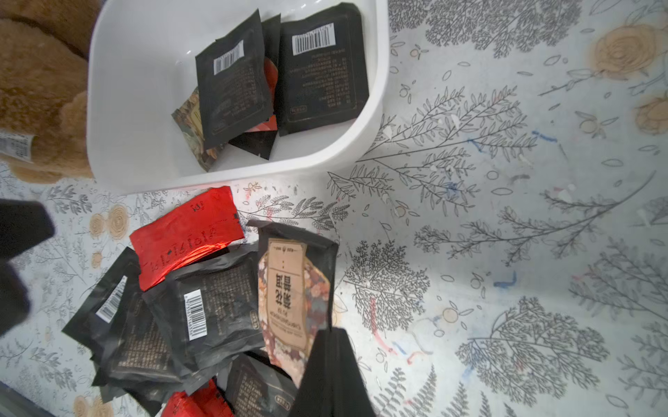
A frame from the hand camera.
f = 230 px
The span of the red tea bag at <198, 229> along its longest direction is ten centimetres.
